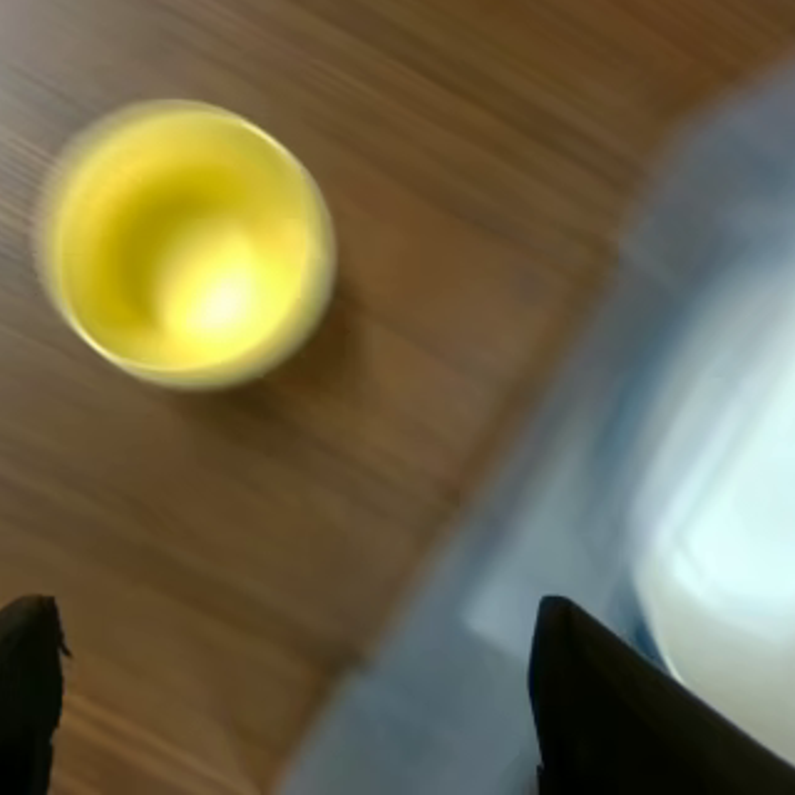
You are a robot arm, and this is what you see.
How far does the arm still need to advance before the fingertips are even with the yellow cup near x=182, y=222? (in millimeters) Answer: 224 mm
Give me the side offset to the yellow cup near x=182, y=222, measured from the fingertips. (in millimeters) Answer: left 45 mm
